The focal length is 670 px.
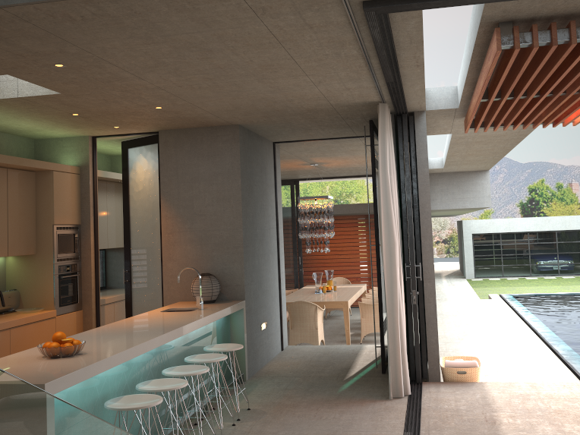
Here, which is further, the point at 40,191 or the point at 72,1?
the point at 40,191

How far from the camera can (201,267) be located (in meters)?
7.92

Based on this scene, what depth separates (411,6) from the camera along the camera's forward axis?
12.0ft

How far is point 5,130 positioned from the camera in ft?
25.0

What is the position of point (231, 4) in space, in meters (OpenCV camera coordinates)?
(-0.33, -1.18, 3.65)

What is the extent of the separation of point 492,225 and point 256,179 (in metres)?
25.2

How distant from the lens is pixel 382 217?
22.1 feet

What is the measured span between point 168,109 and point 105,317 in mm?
3358

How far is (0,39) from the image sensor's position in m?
4.15

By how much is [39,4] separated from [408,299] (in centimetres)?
509

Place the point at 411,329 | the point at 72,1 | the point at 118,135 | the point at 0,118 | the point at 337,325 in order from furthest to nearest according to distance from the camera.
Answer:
the point at 337,325
the point at 118,135
the point at 411,329
the point at 0,118
the point at 72,1

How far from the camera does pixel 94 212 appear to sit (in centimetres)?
830

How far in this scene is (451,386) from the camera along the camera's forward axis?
7123 millimetres

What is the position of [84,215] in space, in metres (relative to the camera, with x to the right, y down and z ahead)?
(-2.51, -0.02, 8.23)

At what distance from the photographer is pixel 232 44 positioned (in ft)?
14.6

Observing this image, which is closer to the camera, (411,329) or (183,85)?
(183,85)

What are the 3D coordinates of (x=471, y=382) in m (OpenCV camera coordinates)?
(1.94, 1.76, 7.28)

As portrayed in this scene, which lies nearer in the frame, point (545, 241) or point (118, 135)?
point (118, 135)

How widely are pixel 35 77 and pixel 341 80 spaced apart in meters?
2.47

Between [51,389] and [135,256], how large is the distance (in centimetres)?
487

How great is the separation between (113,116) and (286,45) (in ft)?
10.0

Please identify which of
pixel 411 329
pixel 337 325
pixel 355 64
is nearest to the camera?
pixel 355 64

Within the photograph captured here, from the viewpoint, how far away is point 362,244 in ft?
66.5
